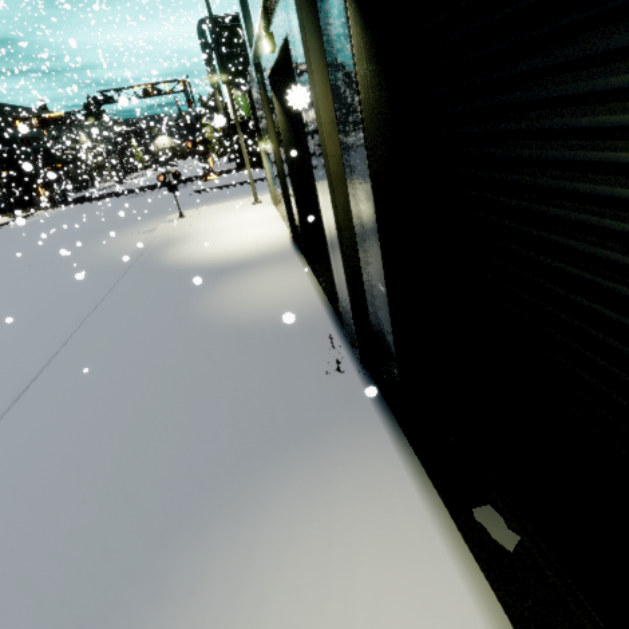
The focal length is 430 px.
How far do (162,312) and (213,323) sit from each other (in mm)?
1709

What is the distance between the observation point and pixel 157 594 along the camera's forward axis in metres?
3.48

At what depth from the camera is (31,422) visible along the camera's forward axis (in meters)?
6.29

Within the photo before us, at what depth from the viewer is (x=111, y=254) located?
1759cm

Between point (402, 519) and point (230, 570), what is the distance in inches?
54.3

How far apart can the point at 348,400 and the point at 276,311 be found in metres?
3.41

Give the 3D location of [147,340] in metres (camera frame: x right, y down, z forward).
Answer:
(-2.96, 0.45, 8.08)

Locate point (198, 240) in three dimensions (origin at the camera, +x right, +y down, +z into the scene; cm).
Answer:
(-410, -270, 1574)

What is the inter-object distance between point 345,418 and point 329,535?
1.42 meters

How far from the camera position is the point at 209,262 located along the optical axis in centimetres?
1243

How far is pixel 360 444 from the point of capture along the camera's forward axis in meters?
4.38

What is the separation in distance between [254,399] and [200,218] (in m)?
16.4

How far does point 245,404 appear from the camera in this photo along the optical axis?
5514mm

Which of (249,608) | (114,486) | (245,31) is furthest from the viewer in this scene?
(245,31)

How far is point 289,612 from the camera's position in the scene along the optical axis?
3.09 m

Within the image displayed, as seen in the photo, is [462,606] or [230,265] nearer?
[462,606]

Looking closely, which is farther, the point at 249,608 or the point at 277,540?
the point at 277,540

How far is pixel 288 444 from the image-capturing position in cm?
465

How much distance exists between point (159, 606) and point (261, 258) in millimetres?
9140

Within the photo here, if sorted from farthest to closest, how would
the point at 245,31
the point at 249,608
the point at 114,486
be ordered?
the point at 245,31 → the point at 114,486 → the point at 249,608

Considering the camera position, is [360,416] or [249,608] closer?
[249,608]

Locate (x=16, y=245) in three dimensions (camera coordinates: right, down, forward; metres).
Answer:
(-16.22, -3.85, 25.07)

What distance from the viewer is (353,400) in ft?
16.6
